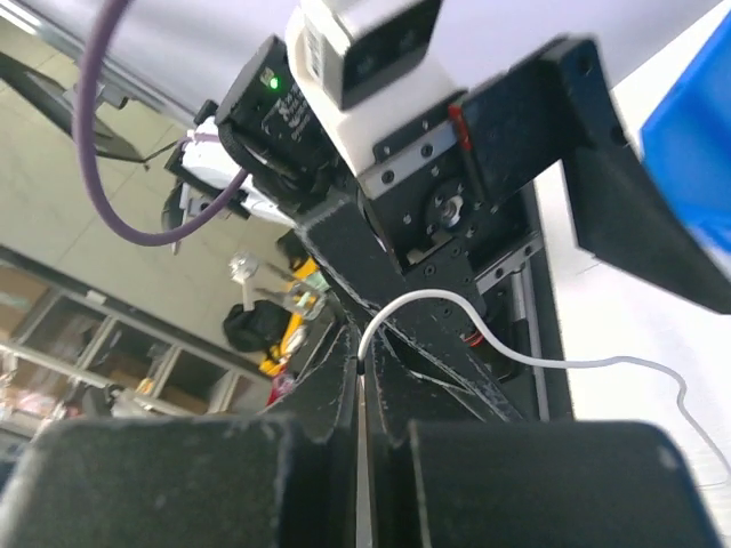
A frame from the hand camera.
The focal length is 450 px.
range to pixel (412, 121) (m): 0.18
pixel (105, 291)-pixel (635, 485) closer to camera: pixel (635, 485)
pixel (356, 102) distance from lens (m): 0.17
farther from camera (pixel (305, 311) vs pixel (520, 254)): pixel (305, 311)
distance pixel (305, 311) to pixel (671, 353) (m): 0.71
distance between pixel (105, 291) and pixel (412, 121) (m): 2.62
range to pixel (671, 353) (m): 0.32
